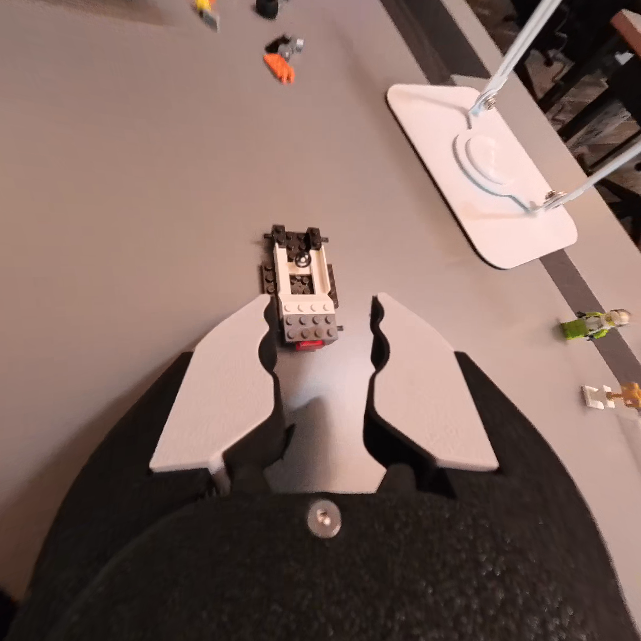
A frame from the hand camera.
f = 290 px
| viewer distance to the spot at (168, 162) (cm) | 19 |
| the spot at (566, 175) depth (from camera) (cm) | 36 |
| 3D distance between the spot at (603, 117) and the spot at (566, 175) (cm) | 186 |
| lens-to-spot at (451, 406) distance (cm) | 7 |
| depth of the spot at (284, 264) (cm) | 18 |
| the spot at (35, 154) or the spot at (603, 117) nearer camera | spot at (35, 154) |
